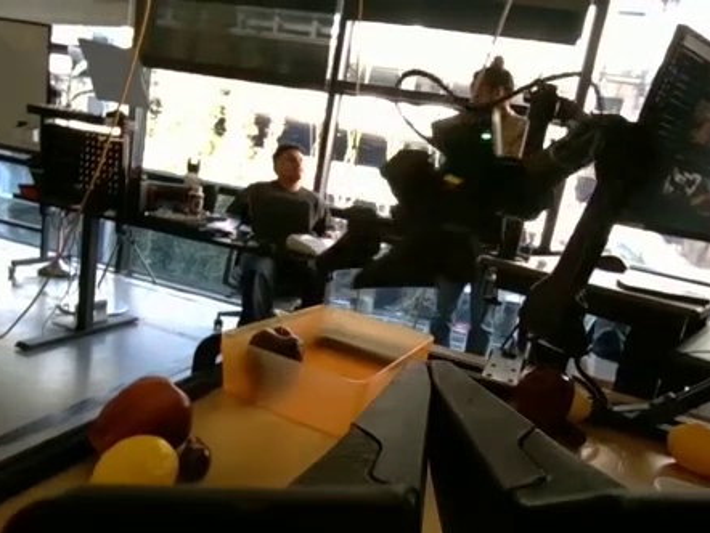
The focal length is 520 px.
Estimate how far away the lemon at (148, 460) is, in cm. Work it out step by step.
True span ≈ 5.2 cm
Edges: (100, 460), (177, 460)
Apparent span = 177 − 100 = 77 px
Distance from the camera = focal length × true span / apparent span = 520 × 5.2 / 77 = 35.1 cm
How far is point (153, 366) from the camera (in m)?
2.659
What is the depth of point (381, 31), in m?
3.214
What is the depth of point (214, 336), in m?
0.648
